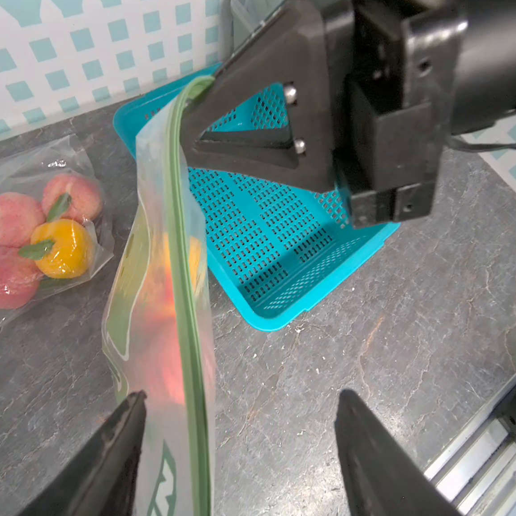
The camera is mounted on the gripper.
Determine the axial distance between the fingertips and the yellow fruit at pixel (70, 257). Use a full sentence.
Counting only the direction the gripper points, the yellow fruit at pixel (70, 257) is ahead of the jaw tips by 0.260 metres.
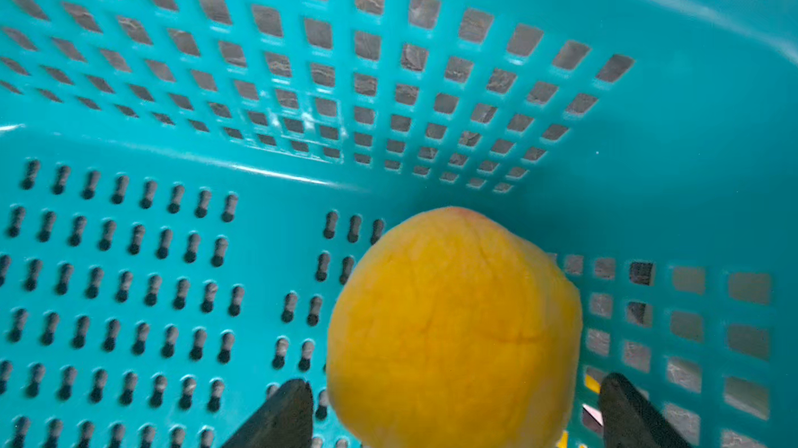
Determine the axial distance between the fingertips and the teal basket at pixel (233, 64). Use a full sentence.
Counting only the direction the gripper points, the teal basket is ahead of the jaw tips by 0.041 metres.
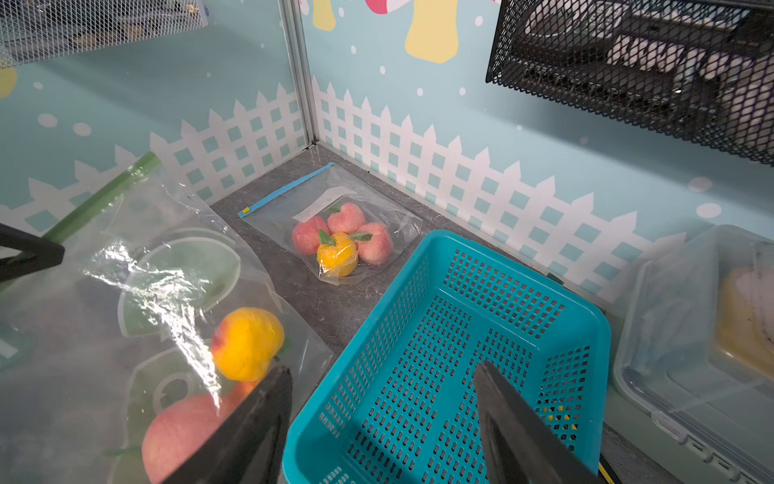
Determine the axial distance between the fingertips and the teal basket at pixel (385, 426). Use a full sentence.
Counting only the direction the gripper points, the teal basket is ahead of the jaw tips by 0.155 metres.
